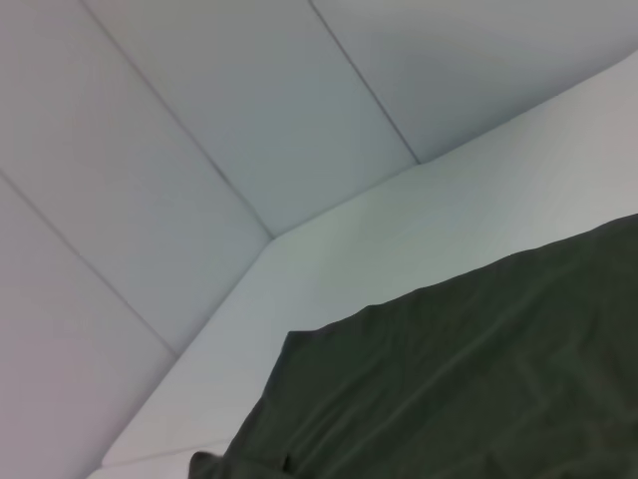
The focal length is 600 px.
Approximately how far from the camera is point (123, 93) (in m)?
1.148

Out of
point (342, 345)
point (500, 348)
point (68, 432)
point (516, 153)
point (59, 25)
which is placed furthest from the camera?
point (59, 25)

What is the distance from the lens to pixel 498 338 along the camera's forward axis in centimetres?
51.0

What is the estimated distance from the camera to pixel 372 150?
42.52 inches

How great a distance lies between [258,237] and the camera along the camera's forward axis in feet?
4.262

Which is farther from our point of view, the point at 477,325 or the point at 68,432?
the point at 68,432

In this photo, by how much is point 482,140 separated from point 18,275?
2.478 feet

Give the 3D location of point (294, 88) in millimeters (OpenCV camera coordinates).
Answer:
(-53, -272, 1067)

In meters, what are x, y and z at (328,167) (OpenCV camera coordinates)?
(0.007, -0.143, 1.144)

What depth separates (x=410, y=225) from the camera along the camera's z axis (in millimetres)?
865

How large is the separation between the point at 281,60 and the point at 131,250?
43.0 cm

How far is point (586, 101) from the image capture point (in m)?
0.812

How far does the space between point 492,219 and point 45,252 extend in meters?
0.706

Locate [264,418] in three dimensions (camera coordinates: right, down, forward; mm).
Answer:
(-66, 193, 667)

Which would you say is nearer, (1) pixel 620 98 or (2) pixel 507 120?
(1) pixel 620 98

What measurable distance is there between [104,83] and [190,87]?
155mm

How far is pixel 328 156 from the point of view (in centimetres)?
112.7

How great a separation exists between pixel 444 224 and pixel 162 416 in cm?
50.1

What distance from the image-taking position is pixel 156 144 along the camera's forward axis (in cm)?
117.6

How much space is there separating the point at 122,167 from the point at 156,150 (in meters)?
0.083

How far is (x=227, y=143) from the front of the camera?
121.1cm

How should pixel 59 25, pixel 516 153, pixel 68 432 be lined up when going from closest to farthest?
pixel 516 153 → pixel 68 432 → pixel 59 25

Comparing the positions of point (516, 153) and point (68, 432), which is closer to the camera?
point (516, 153)
